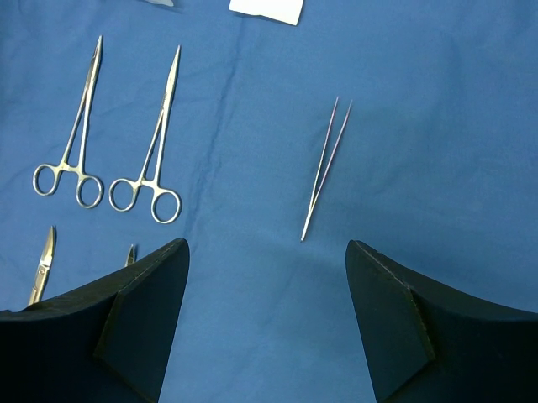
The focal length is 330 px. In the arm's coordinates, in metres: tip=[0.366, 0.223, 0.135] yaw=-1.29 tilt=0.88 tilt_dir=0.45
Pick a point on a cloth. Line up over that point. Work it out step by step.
Cloth: pixel (432, 180)
Going straight down, the gripper lands at: (293, 222)
Offset right in the image ≈ 0.109 m
Offset up in the image ≈ 0.034 m
Image right, in the arm's axes = (cos(yaw), sin(yaw)) = (cos(-1.29), sin(-1.29)) = (0.277, -0.961)
Image up, in the arm's axes = (-sin(yaw), cos(yaw)) = (0.961, 0.277)
Move = offset right × image right + offset up × image up = 0.109 × (0.277, -0.961) + 0.034 × (0.961, 0.277) = (0.063, -0.095) m
Target = tip + move = (0.366, 0.223) + (0.063, -0.095) = (0.429, 0.128) m
Length of the move = √(0.063² + (-0.095)²) = 0.114 m
Lined up before moving (within 0.02 m)? 0.114 ≥ 0.02, so no
